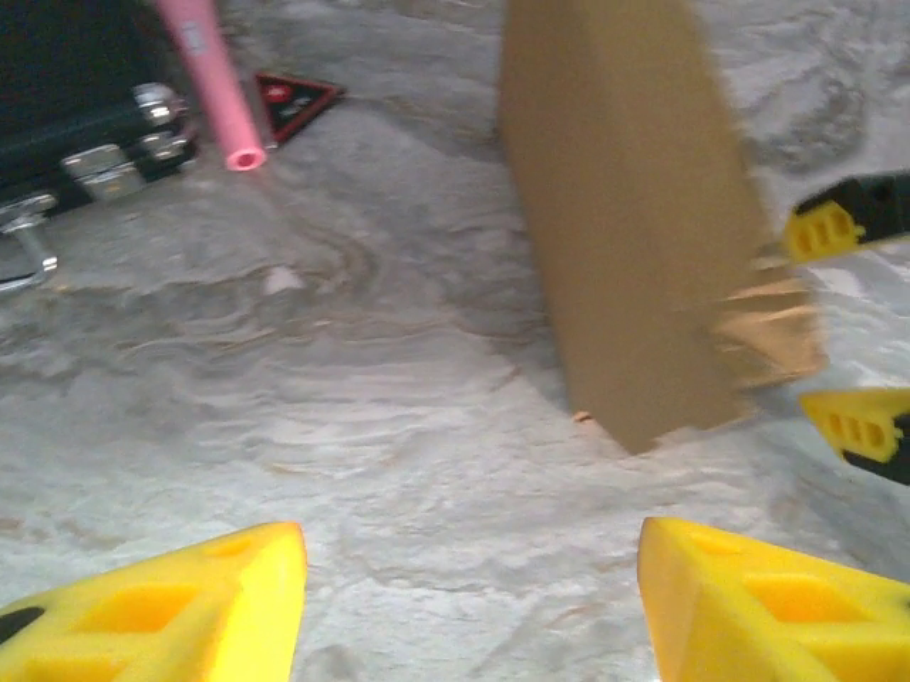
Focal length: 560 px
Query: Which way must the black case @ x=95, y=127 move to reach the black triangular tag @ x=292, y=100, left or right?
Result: Right.
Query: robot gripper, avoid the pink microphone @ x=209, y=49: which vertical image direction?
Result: Down.
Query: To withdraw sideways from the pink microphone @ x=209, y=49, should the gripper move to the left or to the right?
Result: Right.
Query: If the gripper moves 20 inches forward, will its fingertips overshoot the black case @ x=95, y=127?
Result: Yep.
